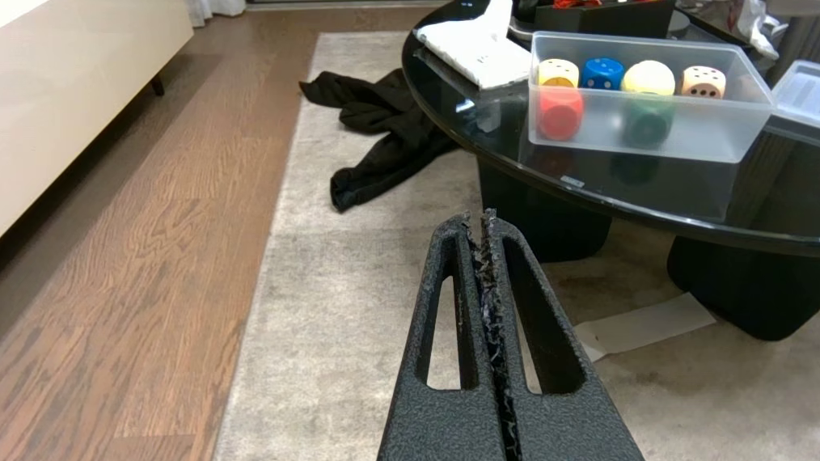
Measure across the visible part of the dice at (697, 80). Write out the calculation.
True span ≈ 4.8 cm
Endpoints: (683, 79), (725, 84)
Apparent span = sqrt((725 - 683)^2 + (84 - 79)^2) = 42 px
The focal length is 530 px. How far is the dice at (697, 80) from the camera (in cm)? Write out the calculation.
Depth = focal length * true span / apparent span = 530 * 4.8 / 42 = 60.6 cm
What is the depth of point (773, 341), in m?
0.917
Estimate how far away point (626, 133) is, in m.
0.589
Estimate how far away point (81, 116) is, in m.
1.186
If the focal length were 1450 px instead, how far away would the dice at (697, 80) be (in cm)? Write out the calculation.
Depth = focal length * true span / apparent span = 1450 * 4.8 / 42 = 165.7 cm
